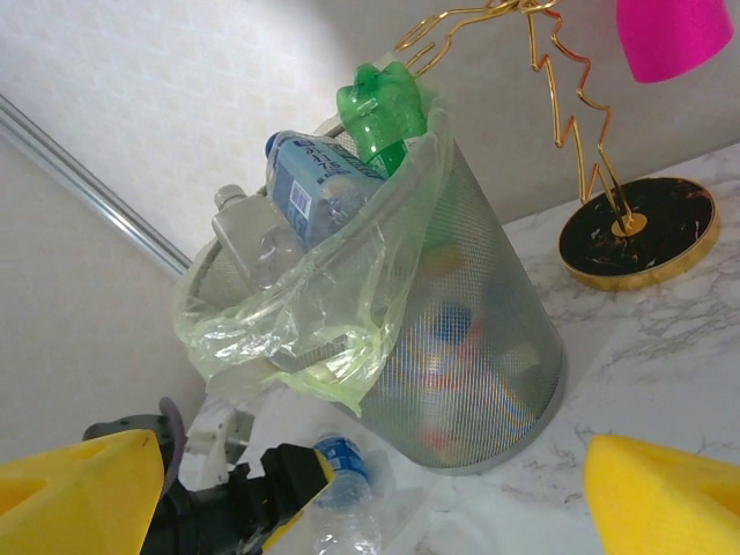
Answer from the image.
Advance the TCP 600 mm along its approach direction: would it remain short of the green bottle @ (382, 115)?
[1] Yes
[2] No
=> 2
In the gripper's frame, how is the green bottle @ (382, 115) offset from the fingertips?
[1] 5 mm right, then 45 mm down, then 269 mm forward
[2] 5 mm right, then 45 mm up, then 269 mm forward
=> 2
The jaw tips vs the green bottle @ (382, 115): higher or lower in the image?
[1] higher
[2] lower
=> 2
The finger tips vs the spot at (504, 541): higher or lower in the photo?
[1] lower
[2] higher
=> 2
